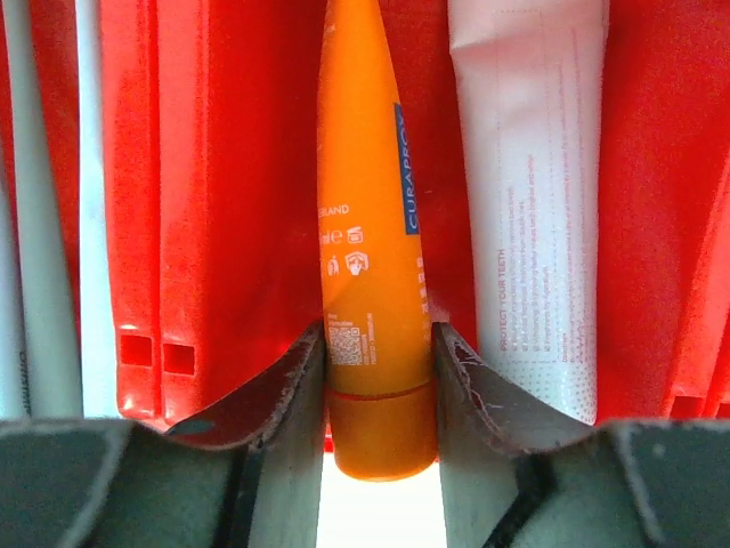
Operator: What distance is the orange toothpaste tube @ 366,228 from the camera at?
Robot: 0.120 m.
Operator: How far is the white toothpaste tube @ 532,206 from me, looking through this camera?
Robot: 0.129 m.
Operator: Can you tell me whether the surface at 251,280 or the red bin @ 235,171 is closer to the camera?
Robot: The red bin @ 235,171.
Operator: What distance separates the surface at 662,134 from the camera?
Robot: 0.110 m.
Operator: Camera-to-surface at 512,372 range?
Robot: 0.125 m.
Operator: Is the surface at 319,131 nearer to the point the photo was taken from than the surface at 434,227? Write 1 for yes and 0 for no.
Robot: 1
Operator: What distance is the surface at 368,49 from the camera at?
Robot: 0.123 m.
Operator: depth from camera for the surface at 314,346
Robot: 0.120 m.
